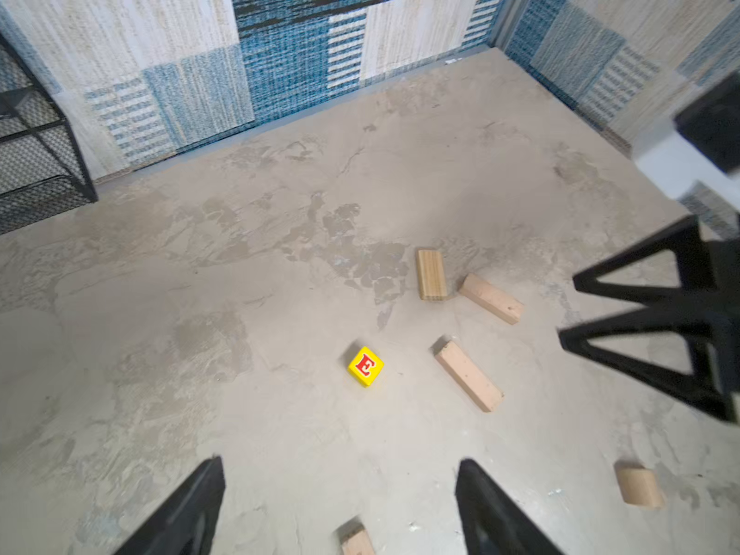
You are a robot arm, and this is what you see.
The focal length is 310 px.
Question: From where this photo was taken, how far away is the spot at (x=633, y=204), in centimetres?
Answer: 53.6cm

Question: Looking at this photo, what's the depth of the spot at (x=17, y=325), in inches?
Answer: 11.9in

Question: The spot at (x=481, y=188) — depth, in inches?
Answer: 19.6in

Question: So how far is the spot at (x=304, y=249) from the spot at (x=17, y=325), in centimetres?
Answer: 32.3cm

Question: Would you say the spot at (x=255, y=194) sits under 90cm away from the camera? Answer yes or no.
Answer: Yes

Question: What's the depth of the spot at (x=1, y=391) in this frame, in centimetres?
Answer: 27.9cm

